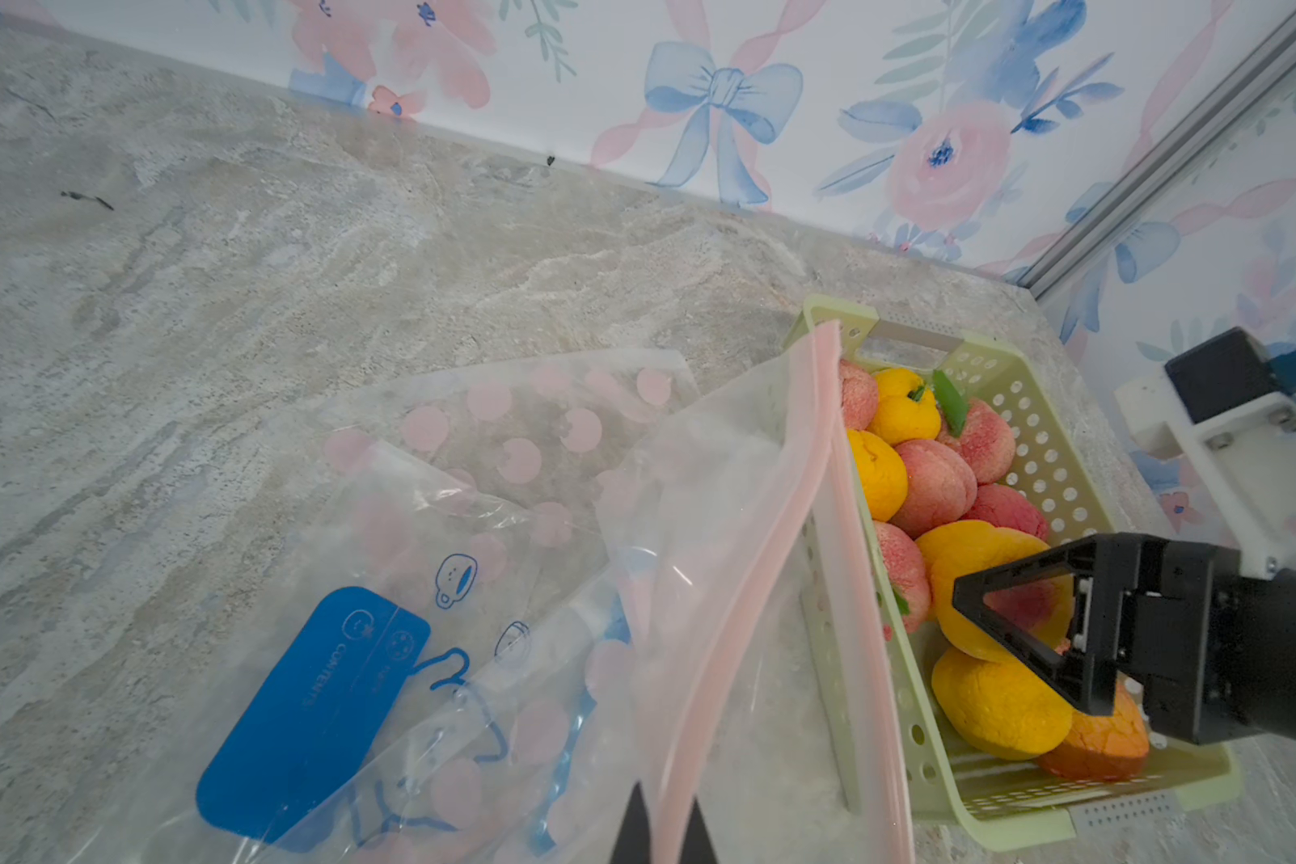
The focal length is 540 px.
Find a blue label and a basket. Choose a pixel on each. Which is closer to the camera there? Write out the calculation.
Blue label: pixel (295, 749), depth ~ 21.4 cm
Basket: pixel (1044, 806), depth ~ 25.6 cm
Compare the depths: 21.4 < 25.6
Closer: blue label
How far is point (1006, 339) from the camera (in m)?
0.602
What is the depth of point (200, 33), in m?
0.376
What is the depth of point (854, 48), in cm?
46.9
